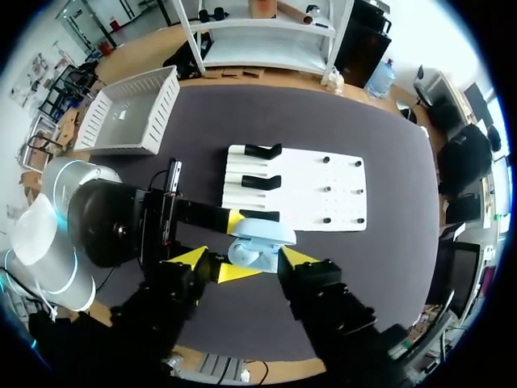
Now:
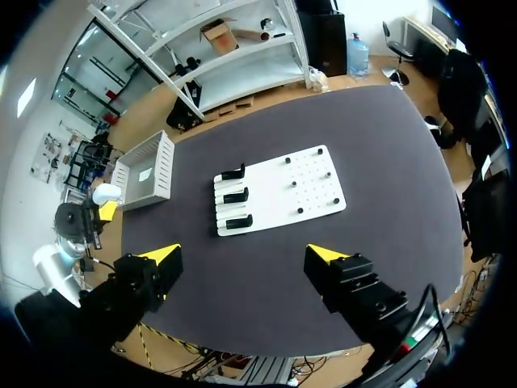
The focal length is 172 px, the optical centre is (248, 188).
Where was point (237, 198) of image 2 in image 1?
[262, 184]
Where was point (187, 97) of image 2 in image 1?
[197, 46]
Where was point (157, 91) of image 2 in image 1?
[162, 33]
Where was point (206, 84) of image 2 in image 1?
[220, 40]
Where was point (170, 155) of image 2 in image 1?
[172, 99]
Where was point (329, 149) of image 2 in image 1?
[365, 165]
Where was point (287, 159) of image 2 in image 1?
[326, 159]
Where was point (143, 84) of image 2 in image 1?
[151, 23]
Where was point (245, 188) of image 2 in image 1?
[277, 176]
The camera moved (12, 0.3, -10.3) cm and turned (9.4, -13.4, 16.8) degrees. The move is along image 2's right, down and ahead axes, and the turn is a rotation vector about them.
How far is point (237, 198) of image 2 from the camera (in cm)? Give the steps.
Same point in image 1: (262, 184)
Lens distortion: small
With the camera's turn undone = (262, 184) rotated by (-9.4, 13.4, -16.8) degrees = (306, 202)
Shift in x = 306 - 237 = 69 px
Pixels from centre = 306 - 248 = 58 px
Depth = (focal length × move right - pixels from centre × move ahead) / shift = (172 × 12 - 58 × (-10.3)) / 69 = (2064 - (-597.4)) / 69 = 2661.4 / 69 = 38.6 cm
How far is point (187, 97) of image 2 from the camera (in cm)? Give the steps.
Same point in image 1: (197, 46)
Lens distortion: too large to triangulate
Estimated depth ≈ 142.3 cm
